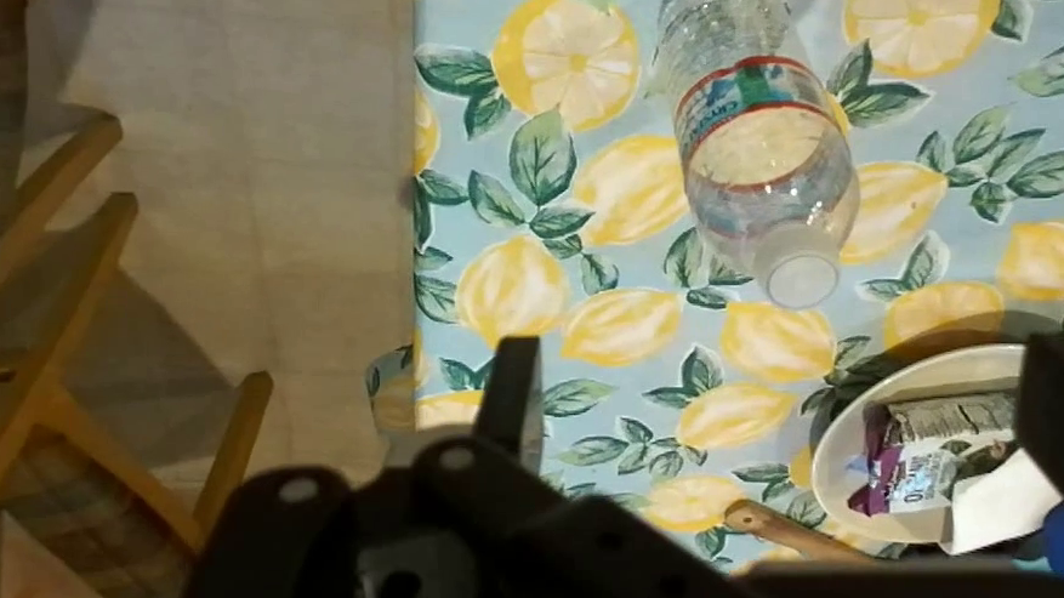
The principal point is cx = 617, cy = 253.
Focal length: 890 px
<question>how far is the bottle from the camera along each axis (x right, y down, z forward)? give three numbers in centimeters.</question>
<answer>(5.2, -2.4, 30.5)</answer>
